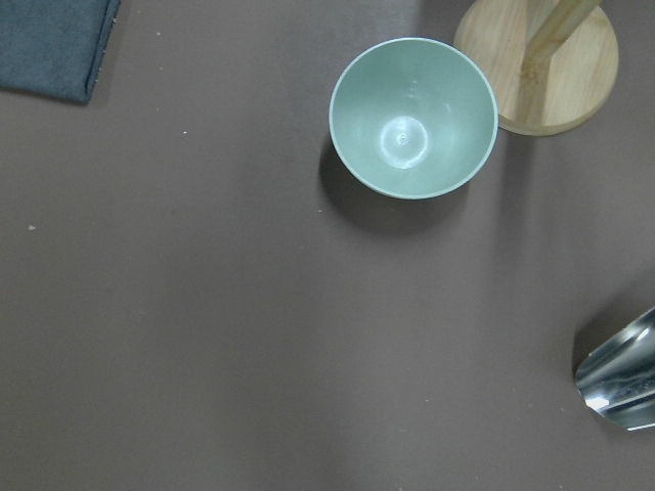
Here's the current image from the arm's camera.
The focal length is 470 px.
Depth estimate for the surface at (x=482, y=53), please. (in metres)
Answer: 0.430
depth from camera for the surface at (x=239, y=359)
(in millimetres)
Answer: 408
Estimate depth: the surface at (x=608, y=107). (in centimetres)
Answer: 43.2
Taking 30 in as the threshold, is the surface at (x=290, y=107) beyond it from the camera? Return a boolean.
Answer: False
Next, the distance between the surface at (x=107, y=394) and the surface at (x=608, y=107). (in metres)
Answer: 0.512
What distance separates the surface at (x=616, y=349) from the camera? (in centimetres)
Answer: 38.3
